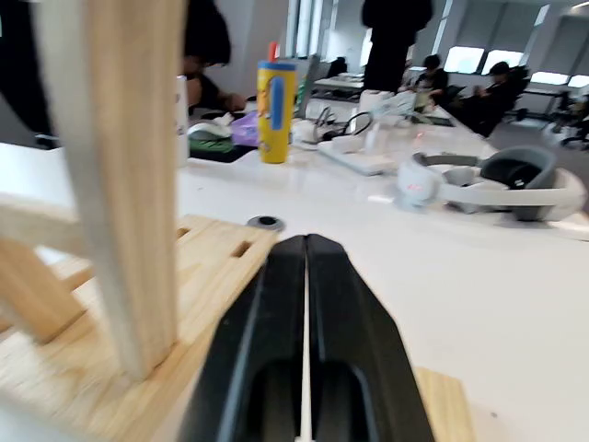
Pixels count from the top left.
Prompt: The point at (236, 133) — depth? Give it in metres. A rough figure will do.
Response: 0.77 metres, roughly.

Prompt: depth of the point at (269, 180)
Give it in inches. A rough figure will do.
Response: Looks like 23 inches.

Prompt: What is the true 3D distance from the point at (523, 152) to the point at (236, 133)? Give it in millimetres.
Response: The distance is about 650 millimetres.

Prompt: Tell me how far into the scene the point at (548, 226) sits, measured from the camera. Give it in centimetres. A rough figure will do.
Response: Roughly 47 centimetres.

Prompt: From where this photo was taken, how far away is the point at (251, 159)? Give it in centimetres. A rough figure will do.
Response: It's roughly 71 centimetres from the lens.

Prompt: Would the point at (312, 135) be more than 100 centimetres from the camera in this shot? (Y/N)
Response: N.

